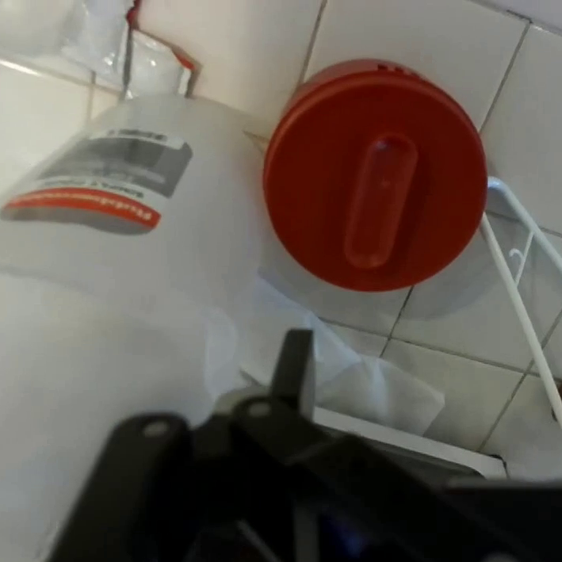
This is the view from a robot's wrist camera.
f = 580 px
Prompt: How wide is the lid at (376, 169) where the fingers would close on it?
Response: 11.4 centimetres.

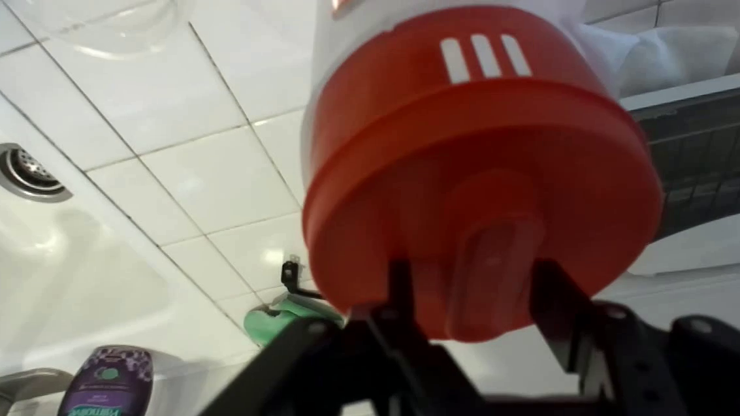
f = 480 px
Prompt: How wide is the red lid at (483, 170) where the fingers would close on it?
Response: 9.9 centimetres.

